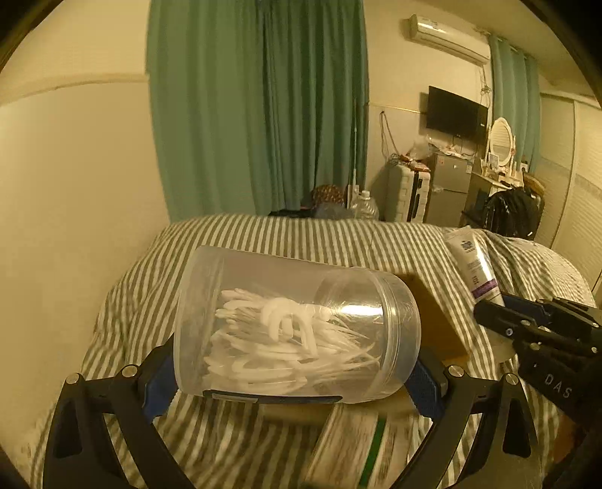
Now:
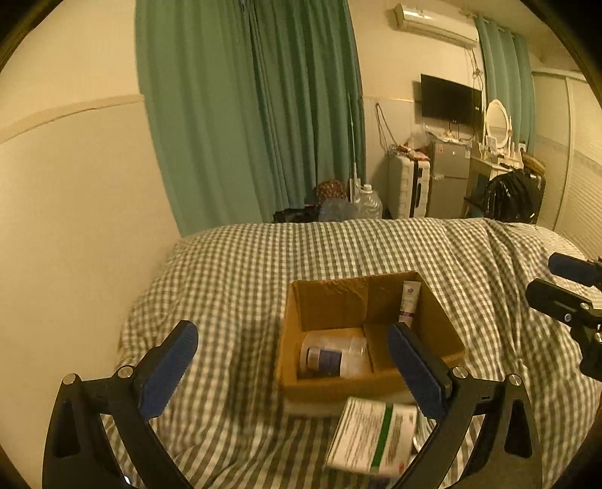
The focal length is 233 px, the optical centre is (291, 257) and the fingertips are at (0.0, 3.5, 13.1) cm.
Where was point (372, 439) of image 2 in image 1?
[361, 455]
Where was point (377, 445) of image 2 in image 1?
[366, 462]
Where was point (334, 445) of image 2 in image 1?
[315, 458]
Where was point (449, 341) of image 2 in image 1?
[450, 347]
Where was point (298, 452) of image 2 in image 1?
[271, 460]
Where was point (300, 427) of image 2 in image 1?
[275, 433]
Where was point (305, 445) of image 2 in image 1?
[280, 453]
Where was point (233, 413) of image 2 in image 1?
[202, 411]
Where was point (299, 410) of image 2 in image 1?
[275, 414]
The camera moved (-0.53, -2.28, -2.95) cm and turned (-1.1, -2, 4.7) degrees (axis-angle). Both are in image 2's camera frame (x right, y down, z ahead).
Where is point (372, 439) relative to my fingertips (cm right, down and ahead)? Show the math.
Same point in image 1: (361, 455)
Lens distortion: too large to triangulate
Estimated depth ≈ 15.5 cm
Right of the camera ≈ 7.4 cm
Down from the camera ≈ 16.7 cm
From the fingertips = (right, down, depth) - fingertips = (7.4, 16.7, 15.5) - (0.0, 3.5, 13.1) = (7.4, 13.2, 2.4) cm
Between the fingers? no
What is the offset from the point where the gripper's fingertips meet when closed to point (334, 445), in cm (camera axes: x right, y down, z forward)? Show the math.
Same point in image 1: (315, 458)
Lens distortion: too large to triangulate
Estimated depth ≈ 15.6 cm
Right of the camera ≈ 3.8 cm
Down from the camera ≈ 16.9 cm
From the fingertips = (right, down, depth) - fingertips = (3.8, 16.9, 15.6) - (0.0, 3.5, 13.1) = (3.8, 13.4, 2.5) cm
Between the fingers? no
